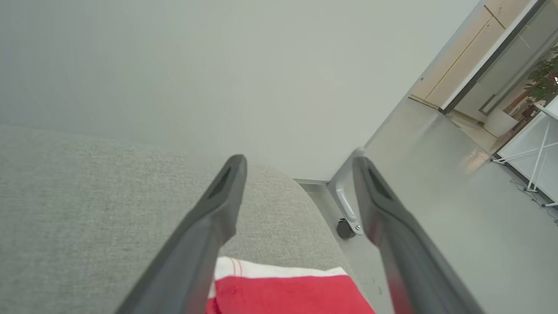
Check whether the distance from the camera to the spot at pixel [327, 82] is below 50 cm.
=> no
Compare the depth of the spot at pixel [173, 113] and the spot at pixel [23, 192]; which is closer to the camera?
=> the spot at pixel [23, 192]
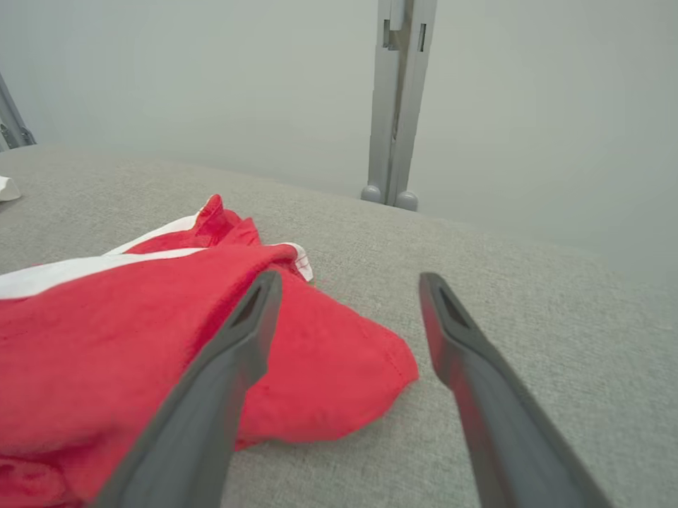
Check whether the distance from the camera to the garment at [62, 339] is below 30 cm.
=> yes
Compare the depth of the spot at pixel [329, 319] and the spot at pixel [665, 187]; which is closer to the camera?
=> the spot at pixel [329, 319]
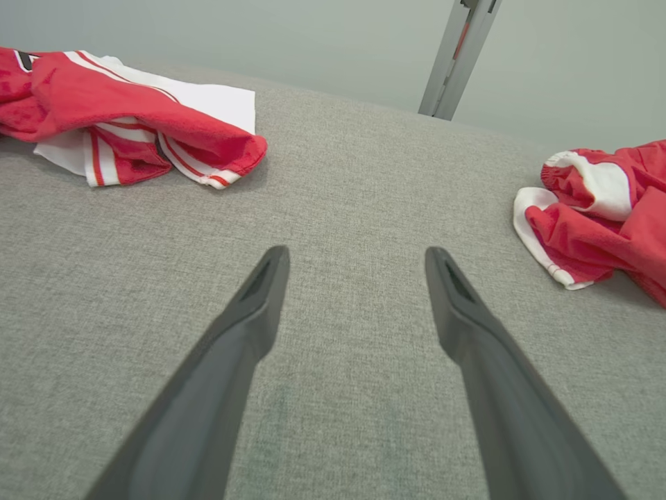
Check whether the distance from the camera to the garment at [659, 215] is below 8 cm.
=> no
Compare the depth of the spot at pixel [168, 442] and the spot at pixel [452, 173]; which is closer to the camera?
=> the spot at pixel [168, 442]
